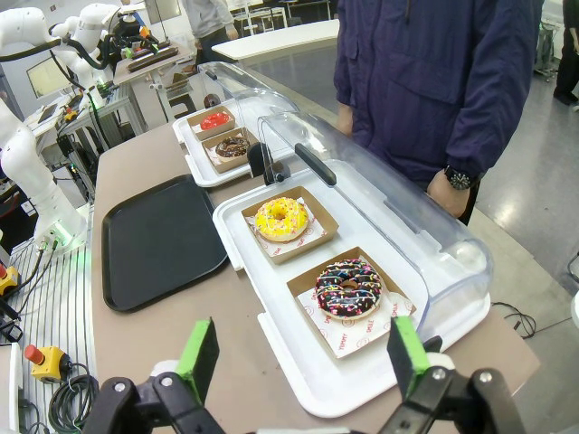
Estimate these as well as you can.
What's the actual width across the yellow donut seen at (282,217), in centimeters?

9.2 centimeters

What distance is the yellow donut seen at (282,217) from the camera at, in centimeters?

59.1 centimeters

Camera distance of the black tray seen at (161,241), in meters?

0.687 meters

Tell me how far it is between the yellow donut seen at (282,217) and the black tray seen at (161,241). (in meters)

0.286 meters

